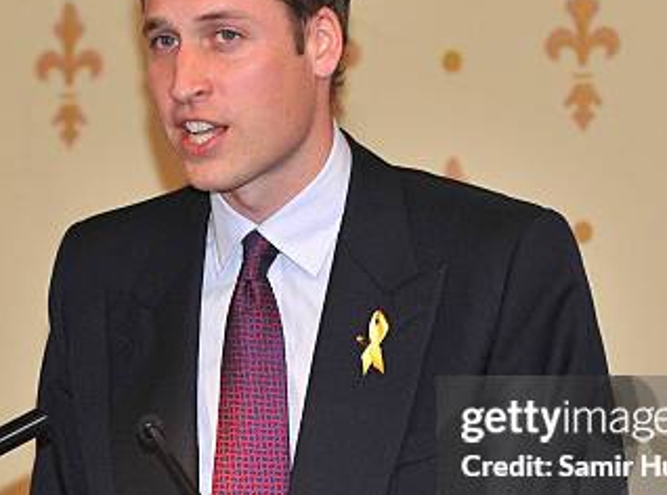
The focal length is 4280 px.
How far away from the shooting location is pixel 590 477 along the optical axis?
4.89 metres

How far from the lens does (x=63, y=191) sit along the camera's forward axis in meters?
7.55

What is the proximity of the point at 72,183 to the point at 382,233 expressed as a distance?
2.35 metres

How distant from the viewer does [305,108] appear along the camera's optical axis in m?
5.28

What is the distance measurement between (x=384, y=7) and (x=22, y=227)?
77 cm

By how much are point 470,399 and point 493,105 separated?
226cm

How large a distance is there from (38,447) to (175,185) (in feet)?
7.29

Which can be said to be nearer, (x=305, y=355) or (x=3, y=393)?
(x=305, y=355)

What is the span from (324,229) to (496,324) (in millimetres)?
368

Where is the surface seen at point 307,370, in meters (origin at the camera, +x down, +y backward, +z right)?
(0.15, -5.16, -0.03)

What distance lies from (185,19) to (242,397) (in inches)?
17.9

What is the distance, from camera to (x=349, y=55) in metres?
7.32

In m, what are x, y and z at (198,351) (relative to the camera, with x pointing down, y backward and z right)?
(0.13, -5.24, -0.17)

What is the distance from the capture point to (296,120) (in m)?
5.25

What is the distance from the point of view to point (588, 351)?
507 centimetres

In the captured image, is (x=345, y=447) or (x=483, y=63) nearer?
(x=345, y=447)

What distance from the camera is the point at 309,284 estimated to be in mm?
5289

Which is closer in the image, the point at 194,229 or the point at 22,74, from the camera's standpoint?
the point at 194,229

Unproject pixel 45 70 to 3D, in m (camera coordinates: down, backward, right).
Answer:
(-0.31, -7.56, -0.51)

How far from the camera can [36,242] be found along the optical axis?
298 inches

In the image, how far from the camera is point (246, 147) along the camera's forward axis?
5.13m
